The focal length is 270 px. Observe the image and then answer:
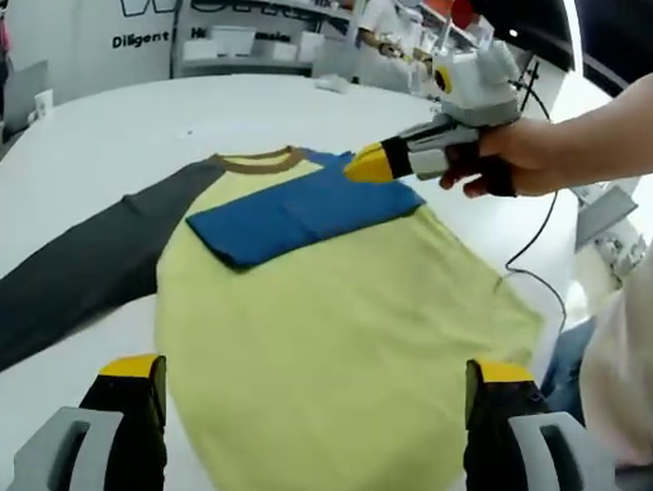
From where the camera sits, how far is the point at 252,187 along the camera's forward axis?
1.018 feet

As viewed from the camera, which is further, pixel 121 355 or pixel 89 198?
pixel 89 198

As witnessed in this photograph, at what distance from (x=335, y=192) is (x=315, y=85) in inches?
30.18

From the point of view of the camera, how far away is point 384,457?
0.446 ft

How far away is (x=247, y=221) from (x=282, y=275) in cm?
7.4

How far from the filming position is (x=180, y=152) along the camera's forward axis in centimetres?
34.0

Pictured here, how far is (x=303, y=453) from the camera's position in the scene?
130 millimetres

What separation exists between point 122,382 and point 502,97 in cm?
29.5

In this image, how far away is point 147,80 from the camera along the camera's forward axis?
1.692 m

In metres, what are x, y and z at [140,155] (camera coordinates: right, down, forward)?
(-0.279, -0.135, 0.317)

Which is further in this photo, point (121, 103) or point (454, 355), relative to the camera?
point (121, 103)

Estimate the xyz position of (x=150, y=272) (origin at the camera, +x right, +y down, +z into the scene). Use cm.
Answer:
(-14.7, 2.3, 19.0)

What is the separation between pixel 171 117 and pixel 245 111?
0.164m

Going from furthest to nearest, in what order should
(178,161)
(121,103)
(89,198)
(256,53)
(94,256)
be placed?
1. (256,53)
2. (121,103)
3. (178,161)
4. (89,198)
5. (94,256)

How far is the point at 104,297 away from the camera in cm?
16.1

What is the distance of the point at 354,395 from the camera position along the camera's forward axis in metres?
0.167

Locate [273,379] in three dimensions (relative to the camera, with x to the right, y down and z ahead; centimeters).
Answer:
(-3.5, 9.0, 16.2)

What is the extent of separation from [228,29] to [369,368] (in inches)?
95.15

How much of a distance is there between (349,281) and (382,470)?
6.43 inches

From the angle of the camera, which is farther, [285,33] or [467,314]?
[285,33]

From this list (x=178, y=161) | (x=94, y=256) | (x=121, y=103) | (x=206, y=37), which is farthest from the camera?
(x=206, y=37)

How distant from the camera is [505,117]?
177 millimetres

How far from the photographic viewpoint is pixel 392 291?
0.246 m
